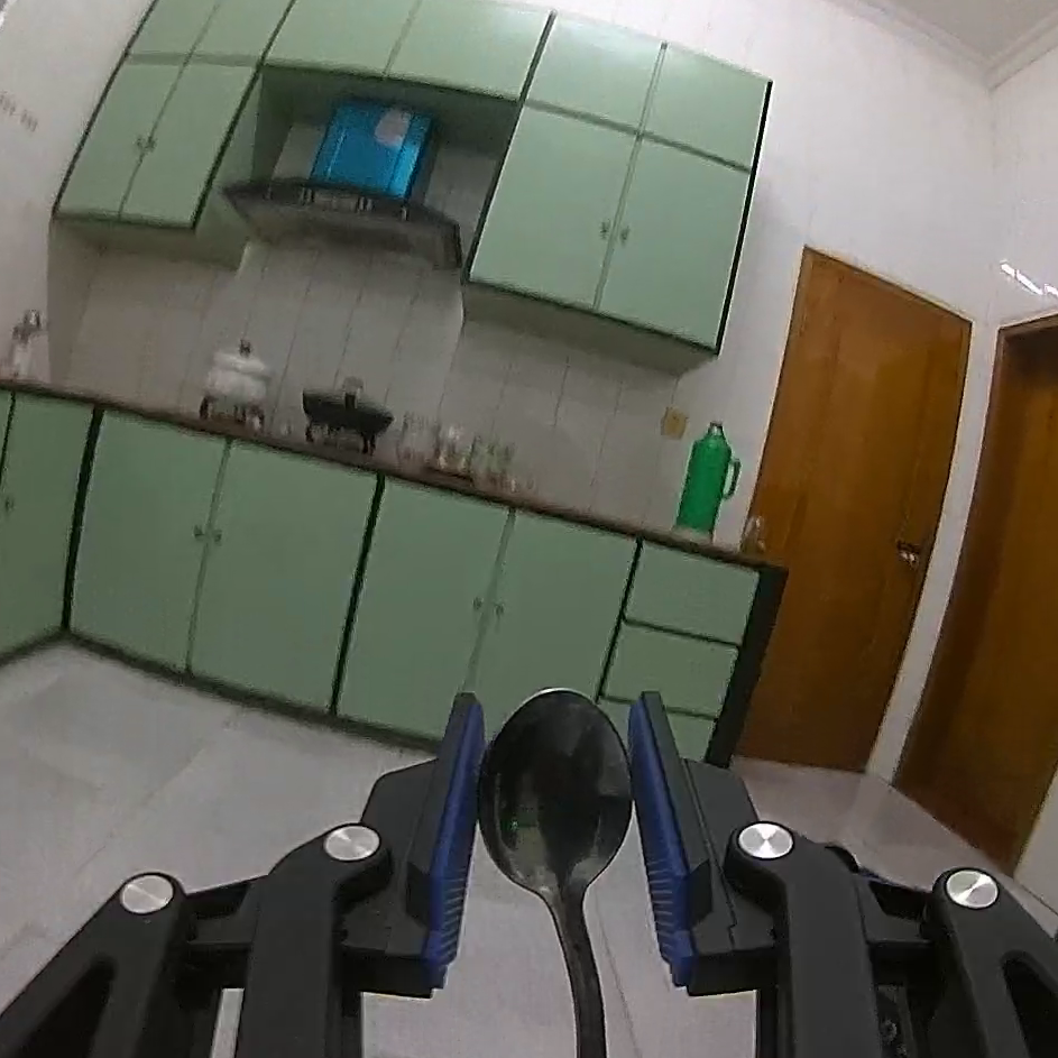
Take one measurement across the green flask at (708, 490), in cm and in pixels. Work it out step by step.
Physical size ≈ 31.7 cm
Opposite edges: (699, 534), (722, 430)
Size in the image = √((722 - 699)² + (534 - 430)²) = 107 px
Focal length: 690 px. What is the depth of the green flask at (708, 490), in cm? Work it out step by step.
Distance from the camera = focal length × physical size / size in the image = 690 × 31.7 / 107 = 204.4 cm
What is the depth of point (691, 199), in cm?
194.8
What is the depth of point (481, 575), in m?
1.888
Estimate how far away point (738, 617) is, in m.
1.962
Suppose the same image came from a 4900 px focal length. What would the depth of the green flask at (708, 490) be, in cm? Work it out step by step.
Distance from the camera = focal length × physical size / size in the image = 4900 × 31.7 / 107 = 1451.7 cm
